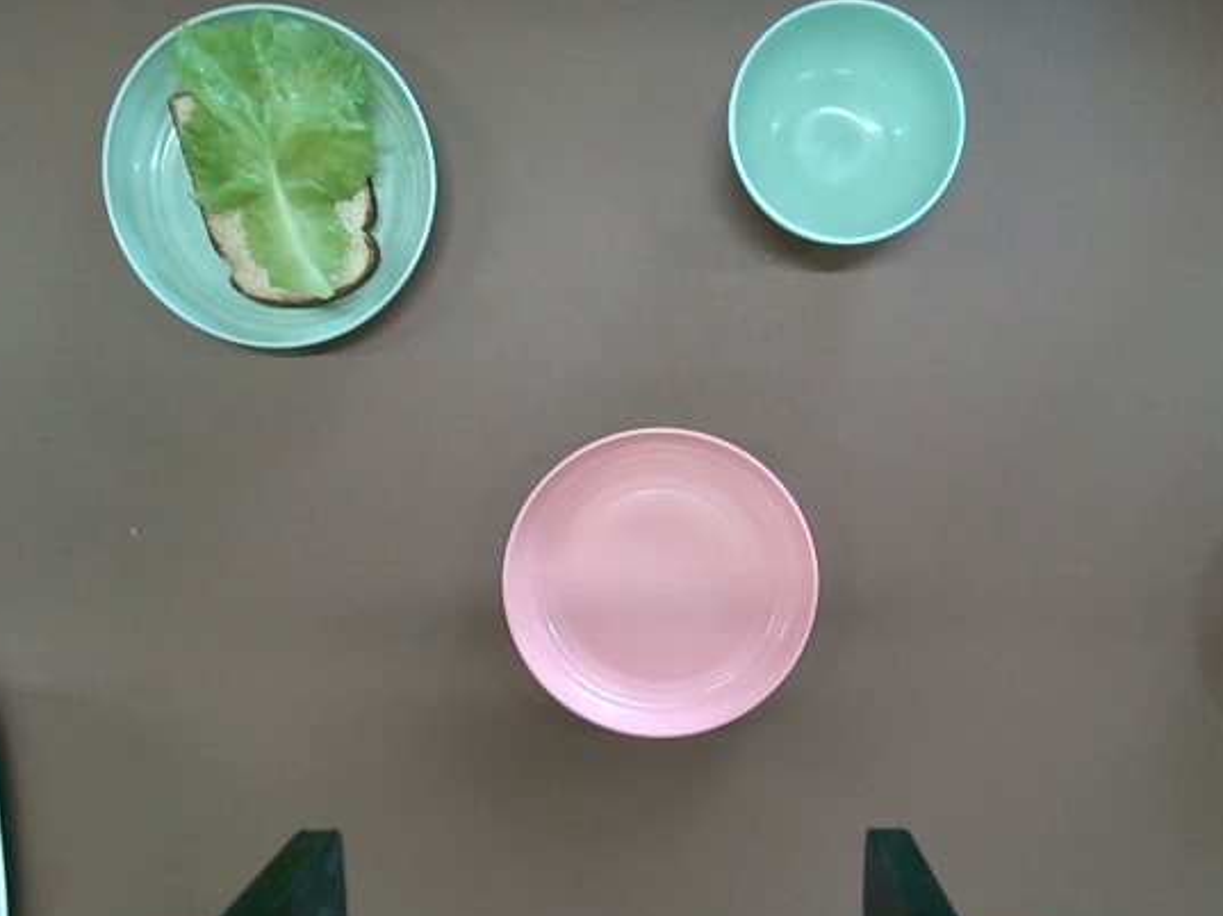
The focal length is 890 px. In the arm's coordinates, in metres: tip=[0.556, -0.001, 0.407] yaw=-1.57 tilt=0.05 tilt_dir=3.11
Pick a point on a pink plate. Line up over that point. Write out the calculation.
Pink plate: pixel (659, 557)
Spot straight below the gripper: (648, 522)
Offset right in the picture ≈ 0.006 m
Offset up in the picture ≈ -0.023 m
Picture right, in the arm's axes = (cos(yaw), sin(yaw)) = (cos(-1.57), sin(-1.57)) = (0.001, -1.000)
Picture up, in the arm's axes = (-sin(yaw), cos(yaw)) = (1.000, 0.001)
Move = offset right × picture right + offset up × picture up = 0.006 × (0.001, -1.000) + (-0.023) × (1.000, 0.001) = (-0.023, -0.006) m
Target = tip + move = (0.556, -0.001) + (-0.023, -0.006) = (0.533, -0.007) m
Length of the move = √((-0.023)² + (-0.006)²) = 0.024 m
Lined up already (within 0.02 m)? 0.024 ≥ 0.02, so no
